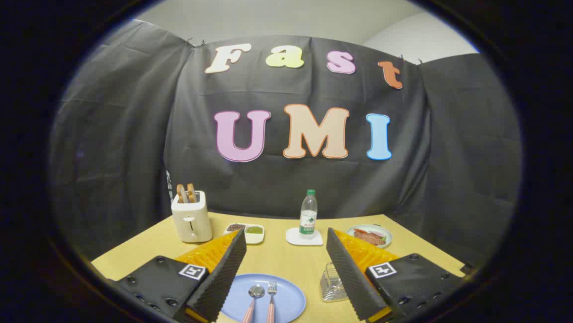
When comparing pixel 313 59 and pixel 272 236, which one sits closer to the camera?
pixel 272 236

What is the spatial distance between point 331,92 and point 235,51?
2.370 feet

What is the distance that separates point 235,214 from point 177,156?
0.538 metres

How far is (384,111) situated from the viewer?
0.855m

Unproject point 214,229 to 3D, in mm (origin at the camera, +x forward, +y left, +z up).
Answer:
(592, 312, -330)

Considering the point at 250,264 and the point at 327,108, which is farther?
the point at 327,108

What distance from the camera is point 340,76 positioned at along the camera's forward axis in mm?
847

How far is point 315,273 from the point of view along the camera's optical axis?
363mm

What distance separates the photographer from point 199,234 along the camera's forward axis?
0.458 m

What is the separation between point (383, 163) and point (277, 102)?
74.0 centimetres

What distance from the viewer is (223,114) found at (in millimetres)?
835

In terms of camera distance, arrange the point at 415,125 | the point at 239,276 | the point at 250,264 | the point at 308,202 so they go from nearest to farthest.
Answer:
1. the point at 239,276
2. the point at 250,264
3. the point at 308,202
4. the point at 415,125

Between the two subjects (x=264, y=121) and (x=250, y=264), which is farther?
(x=264, y=121)

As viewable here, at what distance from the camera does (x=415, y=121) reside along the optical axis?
82.6 centimetres

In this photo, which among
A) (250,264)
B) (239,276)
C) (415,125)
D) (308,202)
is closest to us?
(239,276)

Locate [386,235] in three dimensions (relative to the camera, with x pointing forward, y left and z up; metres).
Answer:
(0.515, -0.416, -0.352)

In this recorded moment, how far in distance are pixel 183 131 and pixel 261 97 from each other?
1.674ft

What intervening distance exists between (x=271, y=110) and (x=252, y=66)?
14.98 inches

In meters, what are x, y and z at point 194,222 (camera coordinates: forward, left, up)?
(0.446, 0.312, -0.230)

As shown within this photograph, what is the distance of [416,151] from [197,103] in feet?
4.752

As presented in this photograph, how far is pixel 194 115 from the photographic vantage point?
0.817 m

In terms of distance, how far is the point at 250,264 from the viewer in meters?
0.396

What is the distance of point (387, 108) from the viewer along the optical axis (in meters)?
0.854
